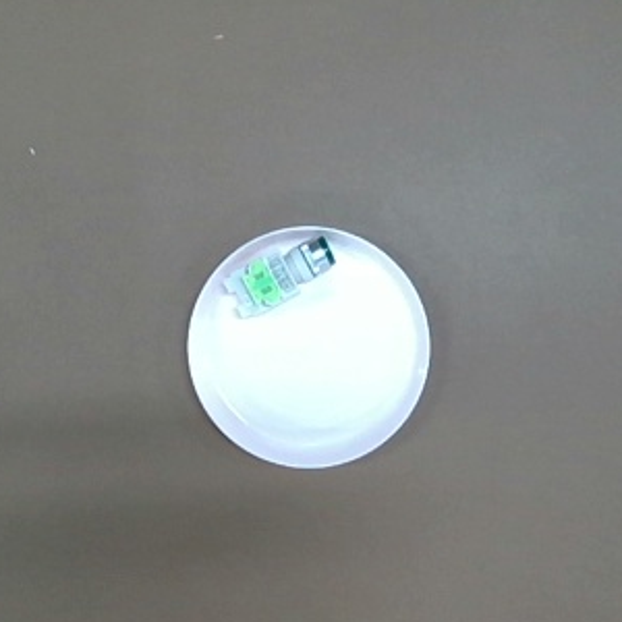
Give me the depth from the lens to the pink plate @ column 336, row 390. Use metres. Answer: 0.628m
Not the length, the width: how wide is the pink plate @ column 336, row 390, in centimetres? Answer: 18.5cm
